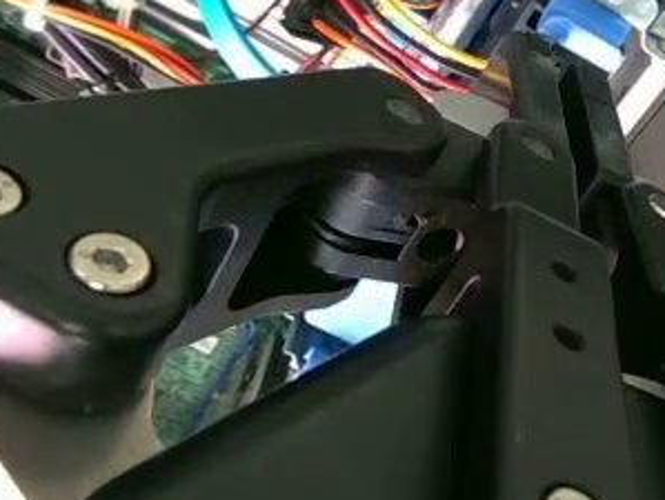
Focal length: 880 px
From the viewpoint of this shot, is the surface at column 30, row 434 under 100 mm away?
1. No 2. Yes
2. Yes
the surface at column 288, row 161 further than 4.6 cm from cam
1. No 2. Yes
2. Yes
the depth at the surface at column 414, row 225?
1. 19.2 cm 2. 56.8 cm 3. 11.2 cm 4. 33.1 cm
3. 11.2 cm
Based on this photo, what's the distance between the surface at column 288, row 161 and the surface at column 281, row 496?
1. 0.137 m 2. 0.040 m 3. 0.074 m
2. 0.040 m
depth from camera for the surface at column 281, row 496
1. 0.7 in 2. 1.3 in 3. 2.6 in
3. 2.6 in
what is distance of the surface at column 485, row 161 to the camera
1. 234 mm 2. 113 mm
2. 113 mm
